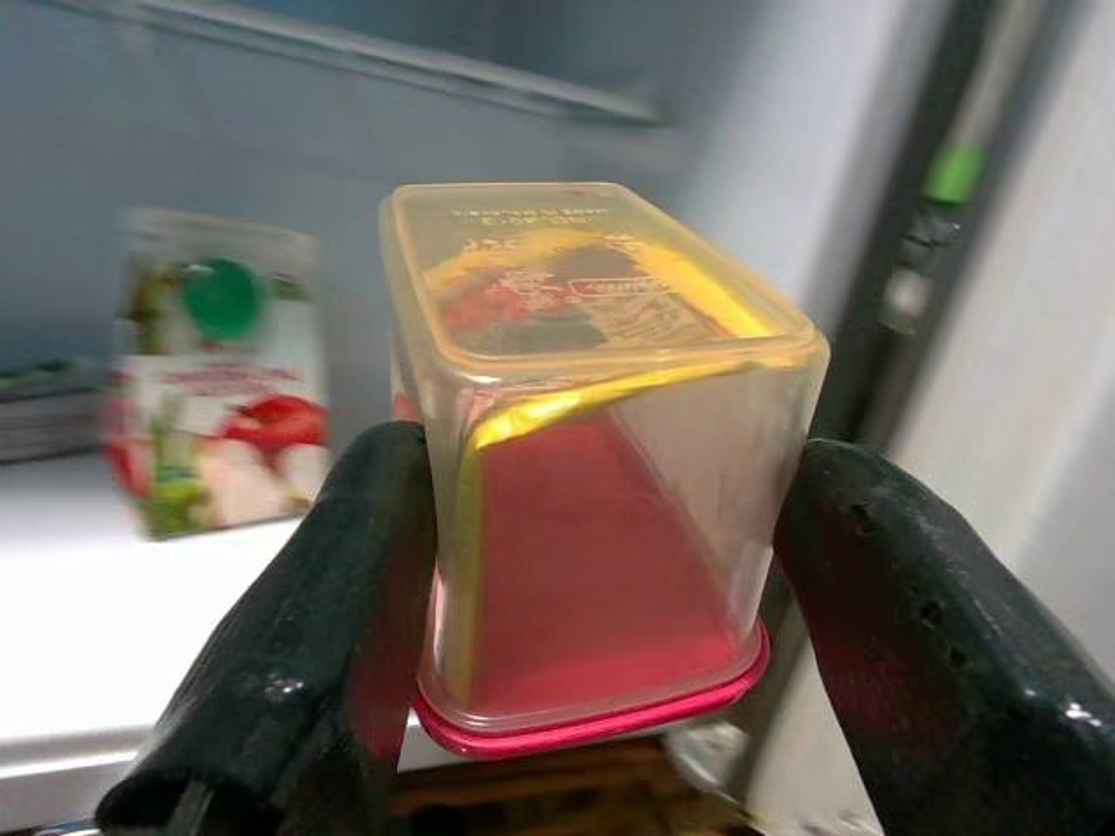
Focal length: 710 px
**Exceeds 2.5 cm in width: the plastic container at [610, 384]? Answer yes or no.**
Yes

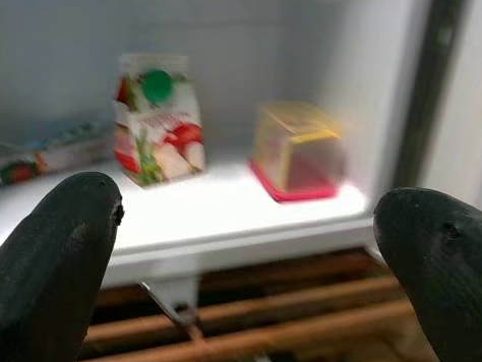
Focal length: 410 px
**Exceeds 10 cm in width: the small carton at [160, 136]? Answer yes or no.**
No

